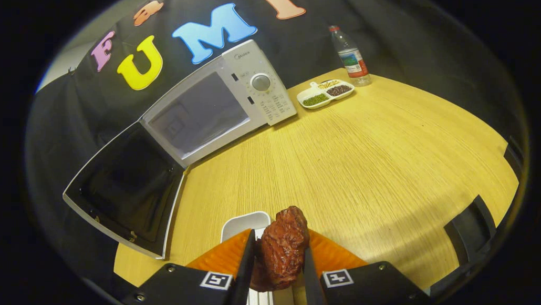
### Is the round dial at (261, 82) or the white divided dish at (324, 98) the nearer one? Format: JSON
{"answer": "round dial"}

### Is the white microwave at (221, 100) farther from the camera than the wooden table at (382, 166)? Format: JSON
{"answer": true}

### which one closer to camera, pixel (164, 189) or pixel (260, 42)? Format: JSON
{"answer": "pixel (164, 189)"}

